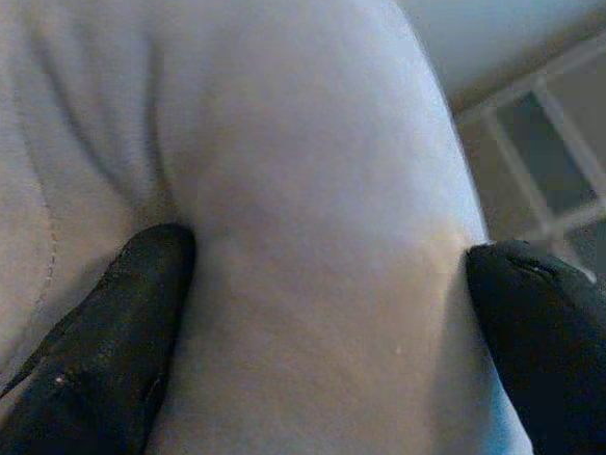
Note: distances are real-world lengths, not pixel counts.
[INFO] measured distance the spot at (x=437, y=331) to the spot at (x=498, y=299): 14 mm
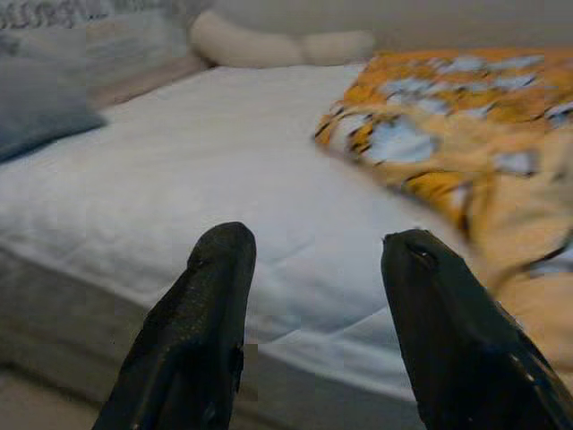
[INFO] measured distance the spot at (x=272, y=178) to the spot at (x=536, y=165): 380 mm
